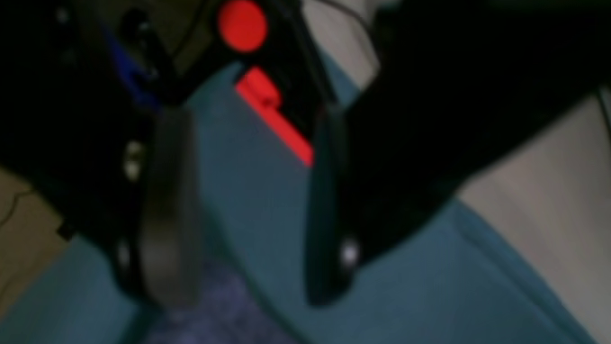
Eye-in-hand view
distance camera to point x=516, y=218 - 41 centimetres
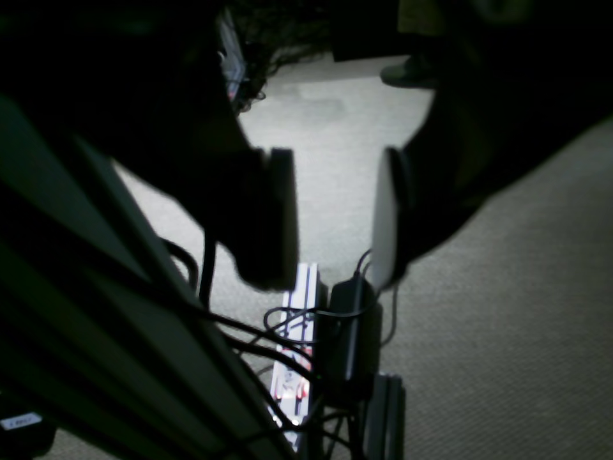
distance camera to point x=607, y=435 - 49 centimetres
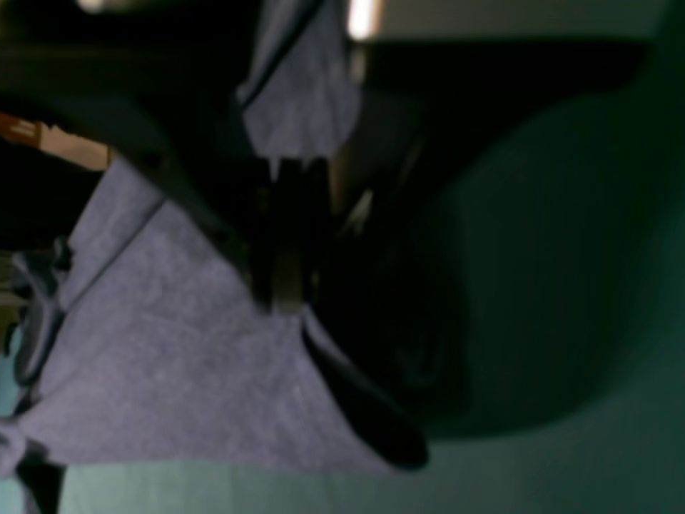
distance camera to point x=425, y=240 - 12 centimetres
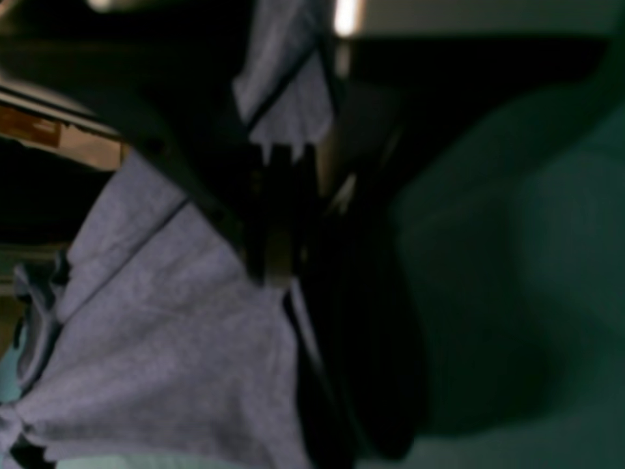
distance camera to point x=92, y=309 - 31 centimetres
